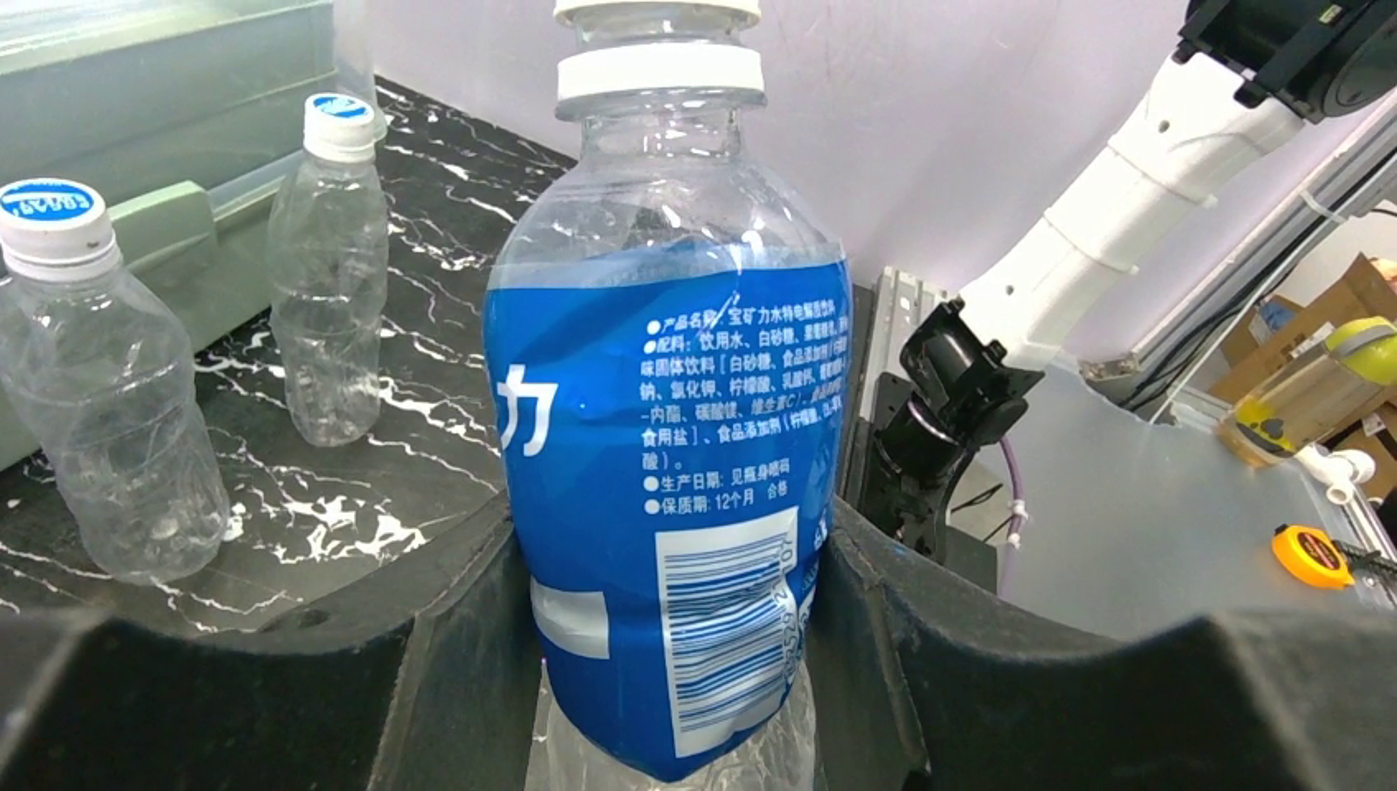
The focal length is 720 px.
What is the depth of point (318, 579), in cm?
39.1
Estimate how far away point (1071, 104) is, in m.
0.649
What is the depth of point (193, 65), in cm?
37.5
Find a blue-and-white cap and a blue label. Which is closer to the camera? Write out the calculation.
Blue-and-white cap: at (60, 248), depth ≈ 23.6 cm
Blue label: at (666, 379), depth ≈ 8.9 cm
Compare the depths: 8.9 < 23.6
Closer: blue label
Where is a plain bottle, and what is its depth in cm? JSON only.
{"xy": [327, 243], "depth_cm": 35.8}
